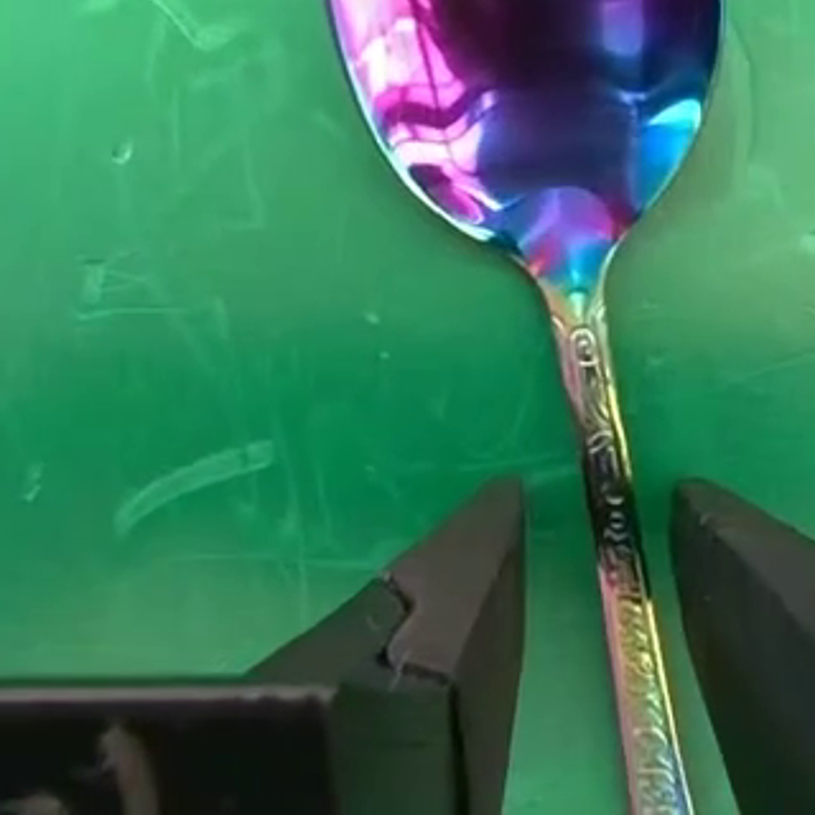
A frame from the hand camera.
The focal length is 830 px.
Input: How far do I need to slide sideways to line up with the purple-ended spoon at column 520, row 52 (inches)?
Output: Left 0.4 in.
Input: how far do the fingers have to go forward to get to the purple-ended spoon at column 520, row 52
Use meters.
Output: 0.006 m.
